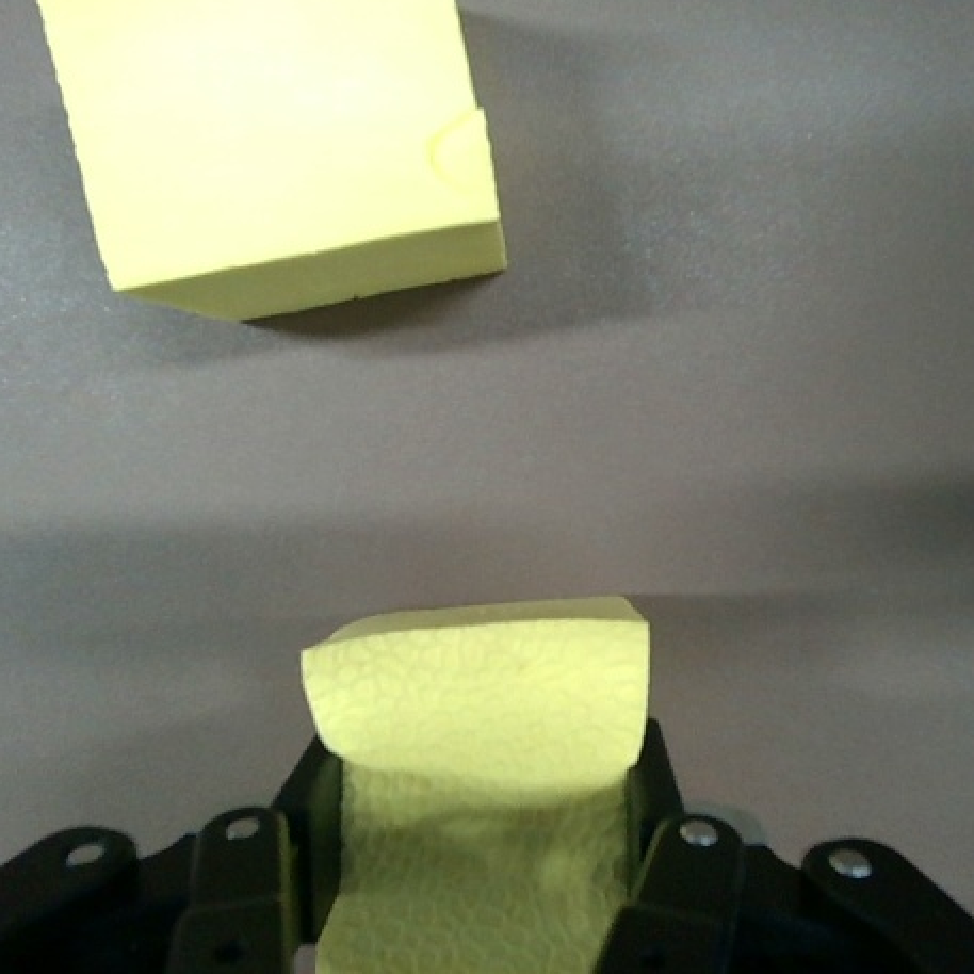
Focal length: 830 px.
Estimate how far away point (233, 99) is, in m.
0.128
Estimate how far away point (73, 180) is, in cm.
18.6
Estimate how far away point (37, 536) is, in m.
0.194
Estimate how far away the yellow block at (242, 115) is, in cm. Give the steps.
Physical span ≈ 6.2 cm
Edge pixels: (76, 148), (467, 71)
Span in the image = √((467 − 76)² + (148 − 71)²) = 399 px
Depth = focal length × physical span ÷ span in the image = 830 × 6.2 ÷ 399 = 12.9 cm
